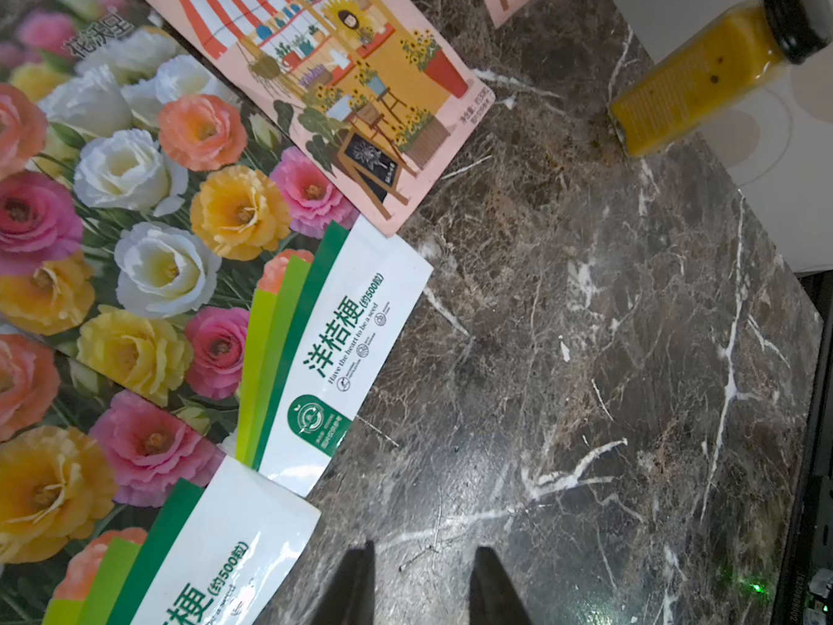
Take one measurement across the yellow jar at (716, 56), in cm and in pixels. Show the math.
Real size ≈ 4.2 cm
Edges: (699, 31), (743, 96)
Size in pixels = √((743 − 699)² + (96 − 31)²) = 78 px
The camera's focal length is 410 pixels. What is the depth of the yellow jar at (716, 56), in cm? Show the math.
Distance = focal length × real size / size in pixels = 410 × 4.2 / 78 = 22.1 cm
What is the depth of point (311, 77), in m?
0.193
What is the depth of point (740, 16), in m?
0.219
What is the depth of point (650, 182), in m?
0.307
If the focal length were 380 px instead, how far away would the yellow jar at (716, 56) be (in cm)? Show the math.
Distance = focal length × real size / size in pixels = 380 × 4.2 / 78 = 20.5 cm
